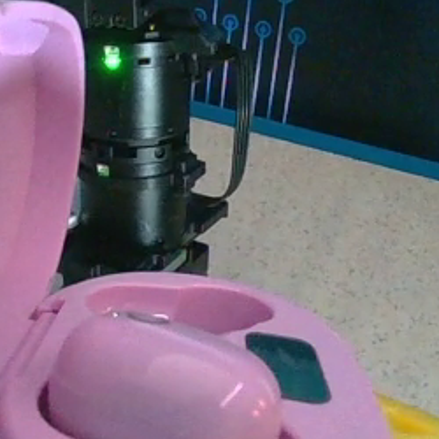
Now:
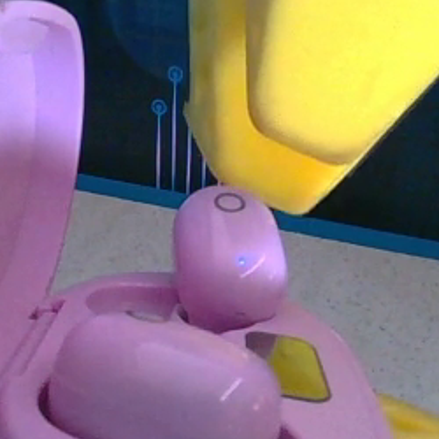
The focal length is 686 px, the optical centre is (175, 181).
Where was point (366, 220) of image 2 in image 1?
[401, 145]
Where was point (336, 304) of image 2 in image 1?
[364, 223]
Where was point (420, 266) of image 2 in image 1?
out of view
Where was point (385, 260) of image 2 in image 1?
[417, 185]
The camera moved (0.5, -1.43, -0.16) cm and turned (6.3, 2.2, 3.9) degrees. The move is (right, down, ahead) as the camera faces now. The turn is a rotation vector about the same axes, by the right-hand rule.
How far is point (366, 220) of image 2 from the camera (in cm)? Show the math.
Same point in image 1: (401, 145)
Lens distortion: small
Corrected for the turn = (401, 145) rotated by (-6.3, -2.2, -3.9) degrees = (372, 206)
Shift in y = 206 - 220 = -14 px
Pixels from centre = 206 - 181 = 25 px
Depth = (focal length * move down - pixels from centre * move ahead) / shift = (686 * (-1.43) - 25 * (-0.16)) / (-14) = (-980.98 - (-4)) / (-14) = -976.98 / (-14) = 69.8 cm
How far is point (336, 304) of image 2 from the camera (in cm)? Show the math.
Same point in image 1: (364, 223)
Lens distortion: small
Corrected for the turn = (364, 223) rotated by (-6.3, -2.2, -3.9) degrees = (343, 287)
Shift in y = 287 - 304 = -17 px
Pixels from centre = 287 - 181 = 106 px
Depth = (focal length * move down - pixels from centre * move ahead) / shift = (686 * (-1.43) - 106 * (-0.16)) / (-17) = (-980.98 - (-16.96)) / (-17) = -964.02 / (-17) = 56.7 cm
